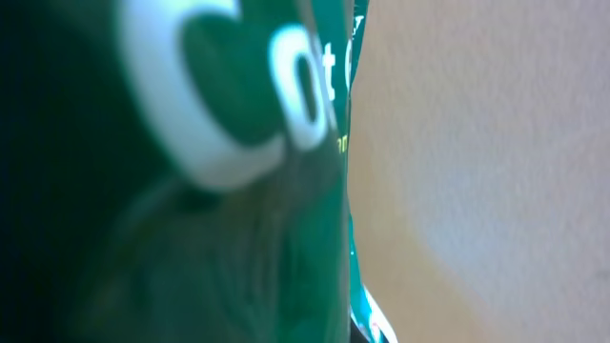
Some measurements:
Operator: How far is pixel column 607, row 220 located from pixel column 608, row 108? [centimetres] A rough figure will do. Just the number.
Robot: 6
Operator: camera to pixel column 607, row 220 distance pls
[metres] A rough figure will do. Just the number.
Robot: 0.18
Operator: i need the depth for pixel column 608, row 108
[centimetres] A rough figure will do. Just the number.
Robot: 16
